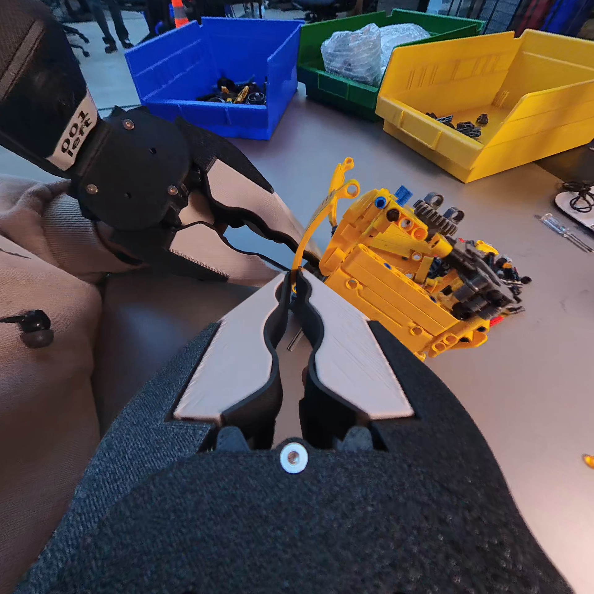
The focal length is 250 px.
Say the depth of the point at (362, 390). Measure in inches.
2.8 in
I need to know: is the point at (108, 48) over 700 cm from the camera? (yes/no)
no
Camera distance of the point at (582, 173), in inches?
13.8 in
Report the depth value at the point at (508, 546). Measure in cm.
4.3 cm
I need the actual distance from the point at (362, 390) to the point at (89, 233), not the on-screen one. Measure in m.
0.240 m
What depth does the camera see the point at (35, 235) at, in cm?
19.7 cm
